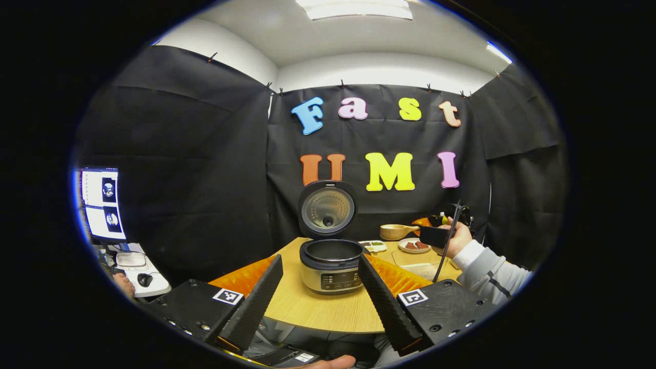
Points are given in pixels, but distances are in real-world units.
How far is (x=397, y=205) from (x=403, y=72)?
1442 mm

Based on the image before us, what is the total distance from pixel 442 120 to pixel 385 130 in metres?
0.528

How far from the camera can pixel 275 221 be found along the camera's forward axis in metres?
1.151

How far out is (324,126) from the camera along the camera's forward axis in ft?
3.808

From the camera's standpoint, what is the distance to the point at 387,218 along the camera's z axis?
40.73 inches

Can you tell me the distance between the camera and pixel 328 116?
1159 millimetres

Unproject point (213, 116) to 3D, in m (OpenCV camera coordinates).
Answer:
(-0.690, -0.472, 0.721)

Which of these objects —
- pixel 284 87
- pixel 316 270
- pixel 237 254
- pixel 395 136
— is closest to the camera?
pixel 316 270

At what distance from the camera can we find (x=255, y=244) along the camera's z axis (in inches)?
39.81

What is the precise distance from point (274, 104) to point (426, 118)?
126.4cm

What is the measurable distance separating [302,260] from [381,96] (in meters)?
1.349

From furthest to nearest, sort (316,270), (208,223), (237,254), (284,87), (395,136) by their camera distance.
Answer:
(284,87)
(395,136)
(237,254)
(208,223)
(316,270)

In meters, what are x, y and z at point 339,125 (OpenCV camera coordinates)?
(0.083, -0.506, 1.143)

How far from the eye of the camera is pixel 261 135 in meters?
1.103

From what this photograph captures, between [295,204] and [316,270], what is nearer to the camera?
[316,270]

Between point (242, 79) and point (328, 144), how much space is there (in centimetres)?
89.7

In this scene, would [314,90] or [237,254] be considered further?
[314,90]

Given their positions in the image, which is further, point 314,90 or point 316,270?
point 314,90

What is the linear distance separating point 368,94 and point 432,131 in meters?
0.609

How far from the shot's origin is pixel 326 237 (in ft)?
1.861

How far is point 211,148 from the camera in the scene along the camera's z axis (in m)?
0.753

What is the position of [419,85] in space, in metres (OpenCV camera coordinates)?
(0.829, -1.024, 1.034)

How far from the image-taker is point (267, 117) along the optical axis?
1.144m
